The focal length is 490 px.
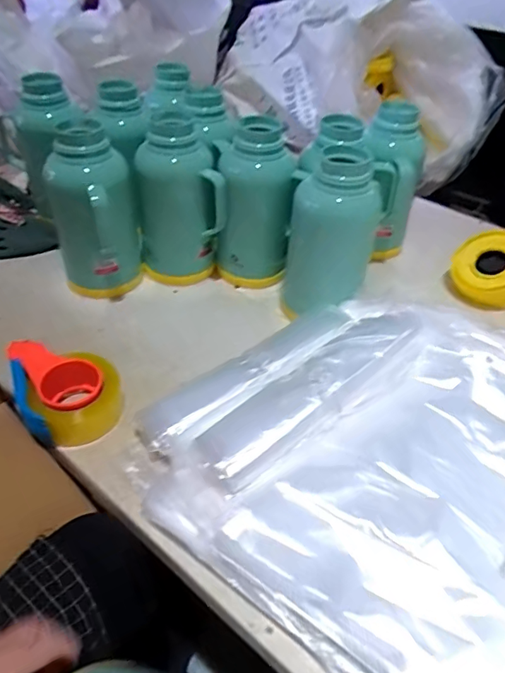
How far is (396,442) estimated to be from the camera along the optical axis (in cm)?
56.3

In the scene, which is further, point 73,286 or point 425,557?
point 73,286

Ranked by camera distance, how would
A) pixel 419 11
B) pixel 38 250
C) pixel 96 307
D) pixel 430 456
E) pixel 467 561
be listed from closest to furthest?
pixel 467 561 → pixel 430 456 → pixel 96 307 → pixel 38 250 → pixel 419 11

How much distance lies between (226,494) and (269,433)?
82 mm

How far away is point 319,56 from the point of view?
119.7cm

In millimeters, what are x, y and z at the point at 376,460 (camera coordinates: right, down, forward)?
(139, 139, 548)

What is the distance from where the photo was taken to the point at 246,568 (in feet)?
1.592

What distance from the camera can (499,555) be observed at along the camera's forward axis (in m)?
0.495

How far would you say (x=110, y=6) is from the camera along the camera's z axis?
1188 mm

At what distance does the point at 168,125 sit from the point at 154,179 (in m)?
0.092

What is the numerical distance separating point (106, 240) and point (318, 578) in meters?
0.665

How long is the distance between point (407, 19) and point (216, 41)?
574 millimetres

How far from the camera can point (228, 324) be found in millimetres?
838

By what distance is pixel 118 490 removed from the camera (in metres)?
0.583

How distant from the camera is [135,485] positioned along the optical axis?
58.5 centimetres

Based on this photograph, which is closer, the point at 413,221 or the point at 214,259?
the point at 214,259

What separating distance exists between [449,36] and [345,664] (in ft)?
5.316

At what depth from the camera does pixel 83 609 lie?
18.12 inches

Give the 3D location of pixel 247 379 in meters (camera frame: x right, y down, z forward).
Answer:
(-0.006, 0.056, 0.640)

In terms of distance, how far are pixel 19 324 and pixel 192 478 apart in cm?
44.4

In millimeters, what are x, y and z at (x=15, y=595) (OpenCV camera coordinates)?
(-223, 244, 459)

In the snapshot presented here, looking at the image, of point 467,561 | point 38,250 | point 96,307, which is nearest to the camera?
point 467,561

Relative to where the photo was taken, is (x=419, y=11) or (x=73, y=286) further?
(x=419, y=11)
